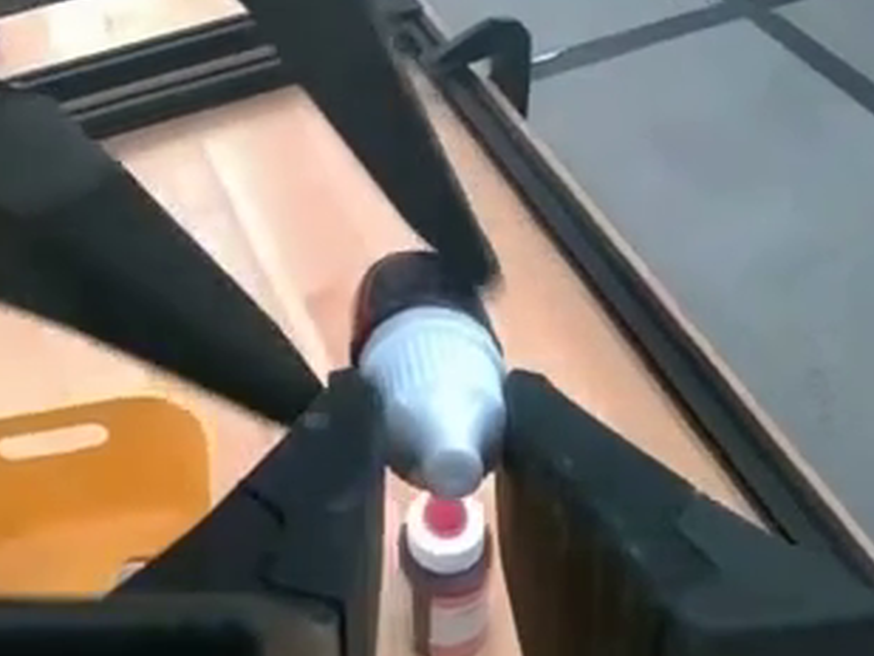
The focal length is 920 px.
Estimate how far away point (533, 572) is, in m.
0.10
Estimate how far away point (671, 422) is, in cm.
44.9
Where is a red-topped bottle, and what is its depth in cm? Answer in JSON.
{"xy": [439, 583], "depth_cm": 32.6}
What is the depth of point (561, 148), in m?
1.86
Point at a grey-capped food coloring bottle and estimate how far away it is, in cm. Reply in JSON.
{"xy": [431, 388], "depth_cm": 10.4}
